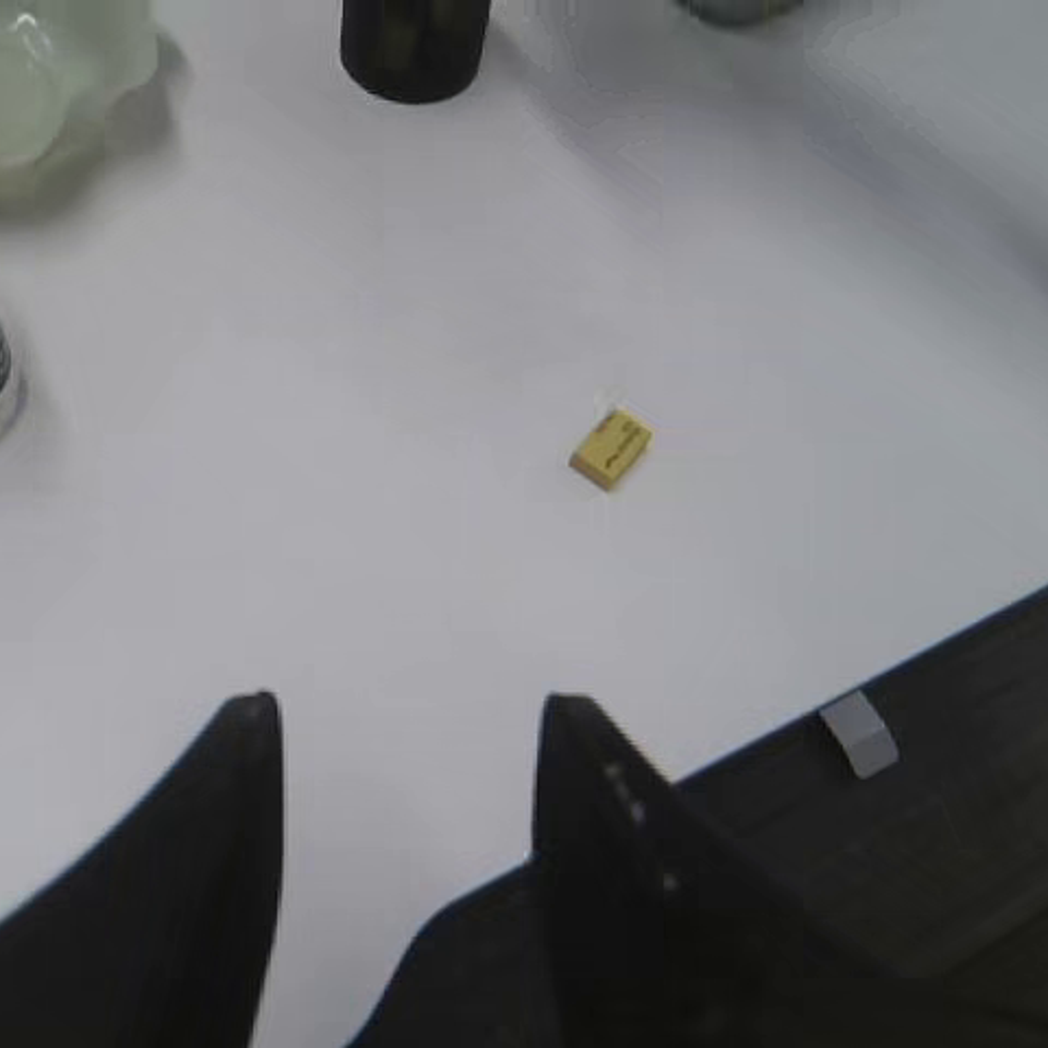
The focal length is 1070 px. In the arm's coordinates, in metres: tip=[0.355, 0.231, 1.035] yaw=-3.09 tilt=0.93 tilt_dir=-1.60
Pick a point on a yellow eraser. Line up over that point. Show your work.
Yellow eraser: pixel (614, 446)
Spot straight below the gripper: (301, 1021)
Offset right in the picture ~ 0.122 m
Offset up in the picture ~ 0.223 m
Picture right, in the arm's axes = (cos(yaw), sin(yaw)) = (cos(-3.09), sin(-3.09)) = (-0.999, -0.052)
Picture up, in the arm's axes = (-sin(yaw), cos(yaw)) = (0.052, -0.999)
Move = offset right * picture right + offset up * picture up = 0.122 * (-0.999, -0.052) + 0.223 * (0.052, -0.999) = (-0.110, -0.229) m
Target = tip + move = (0.355, 0.231) + (-0.110, -0.229) = (0.245, 0.002) m
Length of the move = sqrt((-0.110)**2 + (-0.229)**2) = 0.254 m
Lined up before moving (within 0.02 m)? 0.254 >= 0.02, so no
